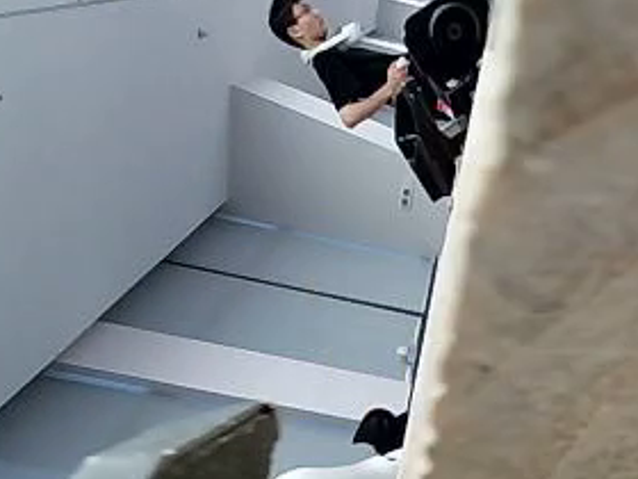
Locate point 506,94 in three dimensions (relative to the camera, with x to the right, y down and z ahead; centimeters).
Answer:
(1.5, -1.1, 5.6)

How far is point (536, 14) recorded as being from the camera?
0.054 m

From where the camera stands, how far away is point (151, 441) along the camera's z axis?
76mm

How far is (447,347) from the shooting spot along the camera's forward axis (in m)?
0.062

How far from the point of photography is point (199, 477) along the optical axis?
73mm

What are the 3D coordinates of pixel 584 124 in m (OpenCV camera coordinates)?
(0.021, -0.009, 0.055)

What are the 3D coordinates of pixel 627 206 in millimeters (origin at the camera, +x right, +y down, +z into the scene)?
(25, -3, 56)

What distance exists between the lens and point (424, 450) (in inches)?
2.60

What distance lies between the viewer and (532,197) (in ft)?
0.187

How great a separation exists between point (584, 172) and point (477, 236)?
0.010 metres

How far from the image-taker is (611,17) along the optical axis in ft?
0.174

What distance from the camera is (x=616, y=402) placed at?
59 millimetres

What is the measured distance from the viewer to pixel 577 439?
6.1 centimetres
